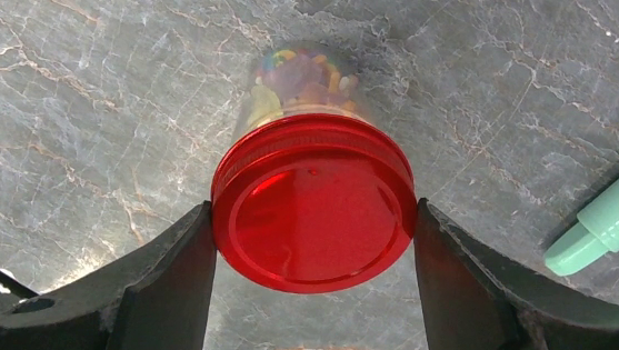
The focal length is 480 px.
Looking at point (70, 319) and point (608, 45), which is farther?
point (608, 45)

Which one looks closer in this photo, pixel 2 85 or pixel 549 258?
pixel 2 85

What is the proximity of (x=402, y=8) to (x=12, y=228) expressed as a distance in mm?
265

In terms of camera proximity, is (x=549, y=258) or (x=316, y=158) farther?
(x=549, y=258)

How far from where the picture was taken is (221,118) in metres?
0.272

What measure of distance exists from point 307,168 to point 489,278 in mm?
61

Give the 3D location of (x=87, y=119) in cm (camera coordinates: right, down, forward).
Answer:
(-12.3, -3.1, 26.9)

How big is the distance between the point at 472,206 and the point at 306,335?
0.150 m

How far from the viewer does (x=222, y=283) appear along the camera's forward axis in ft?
1.069

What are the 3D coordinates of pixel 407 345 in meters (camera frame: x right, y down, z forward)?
(0.073, 0.127, 0.360)

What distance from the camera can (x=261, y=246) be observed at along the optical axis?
14.7cm

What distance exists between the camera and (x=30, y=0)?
0.239 m

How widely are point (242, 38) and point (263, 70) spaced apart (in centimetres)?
2.6

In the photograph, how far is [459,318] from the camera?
103 millimetres

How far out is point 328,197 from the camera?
14.0 centimetres

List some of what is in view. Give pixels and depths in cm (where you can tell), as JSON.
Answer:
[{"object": "red lid", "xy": [315, 203], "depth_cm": 14.1}, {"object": "jar", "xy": [346, 72]}]

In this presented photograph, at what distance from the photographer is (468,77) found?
266 millimetres

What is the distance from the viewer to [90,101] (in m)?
0.264
